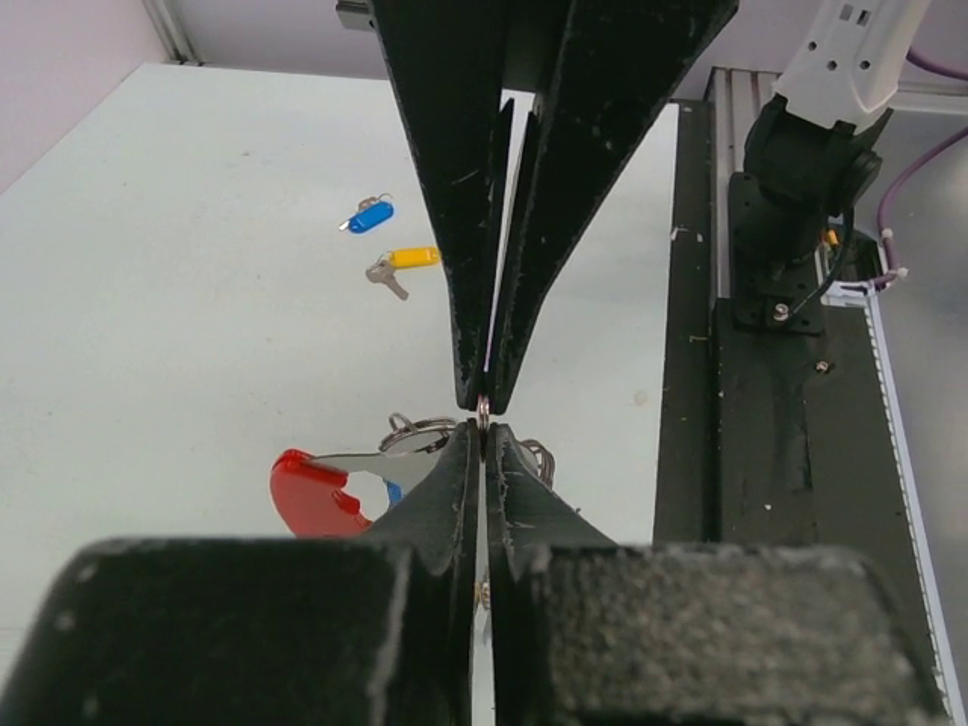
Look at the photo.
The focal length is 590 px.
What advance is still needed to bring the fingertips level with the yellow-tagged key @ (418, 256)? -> about 344 mm
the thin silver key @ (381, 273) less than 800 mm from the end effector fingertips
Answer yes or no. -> yes
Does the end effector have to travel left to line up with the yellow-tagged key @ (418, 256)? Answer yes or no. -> yes
